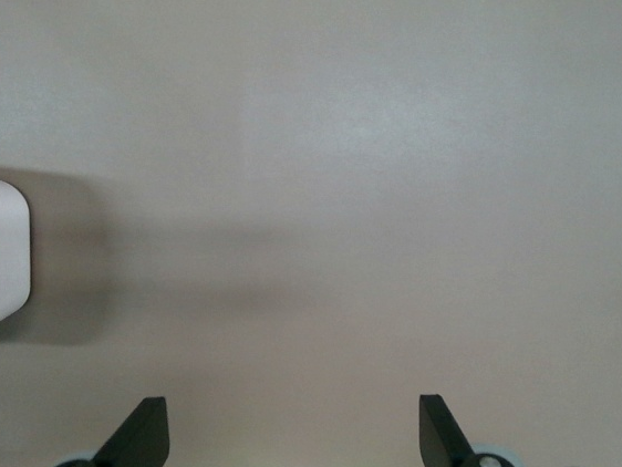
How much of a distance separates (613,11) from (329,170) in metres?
0.441

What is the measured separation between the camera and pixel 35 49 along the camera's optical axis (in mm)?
592

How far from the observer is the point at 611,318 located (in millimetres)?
636

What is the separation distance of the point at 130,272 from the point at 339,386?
1.177 ft

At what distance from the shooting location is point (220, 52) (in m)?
0.590

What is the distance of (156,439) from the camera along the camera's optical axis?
0.452 ft

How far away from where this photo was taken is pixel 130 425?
0.146m

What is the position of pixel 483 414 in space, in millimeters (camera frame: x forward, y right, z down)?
(660, 273, 287)

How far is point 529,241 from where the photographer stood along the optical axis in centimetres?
62.1

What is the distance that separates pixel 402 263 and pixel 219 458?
42.6 cm

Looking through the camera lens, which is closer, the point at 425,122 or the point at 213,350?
the point at 425,122

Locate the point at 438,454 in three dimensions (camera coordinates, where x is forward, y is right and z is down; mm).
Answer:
(123, 38, 65)

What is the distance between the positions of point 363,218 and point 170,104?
12.27 inches

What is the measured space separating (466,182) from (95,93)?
53.2 centimetres

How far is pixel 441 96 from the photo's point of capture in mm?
594

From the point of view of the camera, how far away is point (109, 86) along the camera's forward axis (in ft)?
1.960

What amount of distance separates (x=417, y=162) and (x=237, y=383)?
16.87 inches

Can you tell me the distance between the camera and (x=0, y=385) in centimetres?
65.9

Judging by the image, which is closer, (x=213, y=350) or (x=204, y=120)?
(x=204, y=120)

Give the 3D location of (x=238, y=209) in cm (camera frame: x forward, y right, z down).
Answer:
(61.9, -10.3, -3.4)
